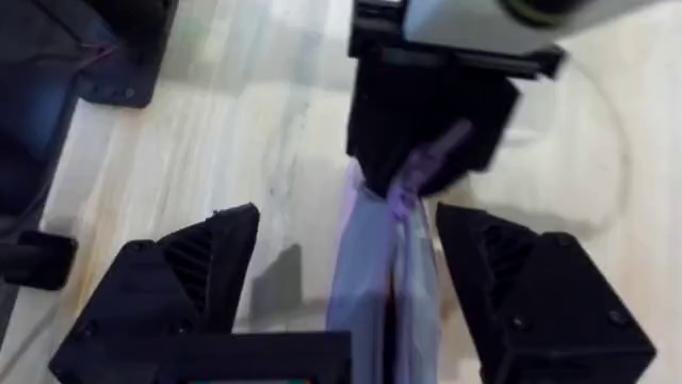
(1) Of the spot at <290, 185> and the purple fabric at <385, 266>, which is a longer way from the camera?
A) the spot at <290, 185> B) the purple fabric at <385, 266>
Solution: A
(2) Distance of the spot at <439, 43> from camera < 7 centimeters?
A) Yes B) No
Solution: B
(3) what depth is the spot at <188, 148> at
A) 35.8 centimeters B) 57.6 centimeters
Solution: A
